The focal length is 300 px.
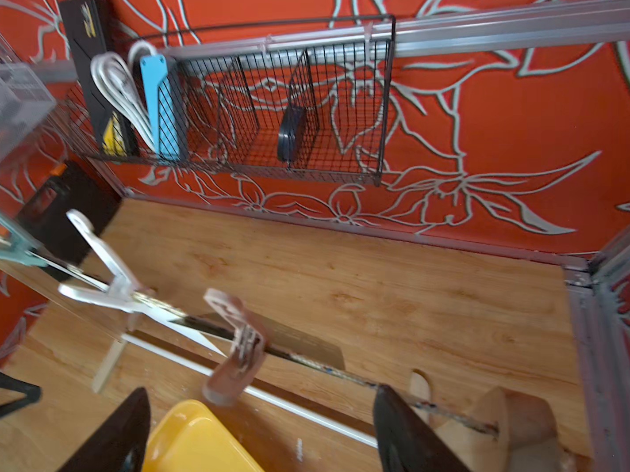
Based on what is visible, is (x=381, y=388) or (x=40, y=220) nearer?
(x=381, y=388)

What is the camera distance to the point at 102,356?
599 millimetres

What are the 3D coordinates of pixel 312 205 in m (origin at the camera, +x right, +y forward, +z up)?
(-0.014, 0.734, 0.071)

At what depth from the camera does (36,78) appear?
0.513 m

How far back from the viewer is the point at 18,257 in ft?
0.621

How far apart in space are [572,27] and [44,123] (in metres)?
1.022

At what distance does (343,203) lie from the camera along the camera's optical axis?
2.304 ft

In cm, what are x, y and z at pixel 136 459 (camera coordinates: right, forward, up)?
(-5.1, 7.8, -6.0)

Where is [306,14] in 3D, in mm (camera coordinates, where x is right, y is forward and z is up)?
(-15, 407, 282)

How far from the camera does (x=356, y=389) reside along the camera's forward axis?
0.535 m

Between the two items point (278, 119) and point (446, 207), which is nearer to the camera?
point (278, 119)

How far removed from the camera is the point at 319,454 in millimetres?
487

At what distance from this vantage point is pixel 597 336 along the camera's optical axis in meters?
0.582

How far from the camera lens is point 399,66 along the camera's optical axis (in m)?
0.446

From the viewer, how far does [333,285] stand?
648 mm

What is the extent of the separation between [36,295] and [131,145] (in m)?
0.568

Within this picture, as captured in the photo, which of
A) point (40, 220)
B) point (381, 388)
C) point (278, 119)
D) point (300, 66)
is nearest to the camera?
point (381, 388)

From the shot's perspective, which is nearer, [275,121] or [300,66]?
[300,66]

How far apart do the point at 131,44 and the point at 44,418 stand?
724 mm

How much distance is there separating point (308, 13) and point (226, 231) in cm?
49.8

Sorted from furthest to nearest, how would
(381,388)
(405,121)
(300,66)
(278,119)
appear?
(278,119), (405,121), (300,66), (381,388)

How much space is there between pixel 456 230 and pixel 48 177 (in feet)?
3.326

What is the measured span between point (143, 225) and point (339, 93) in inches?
25.77
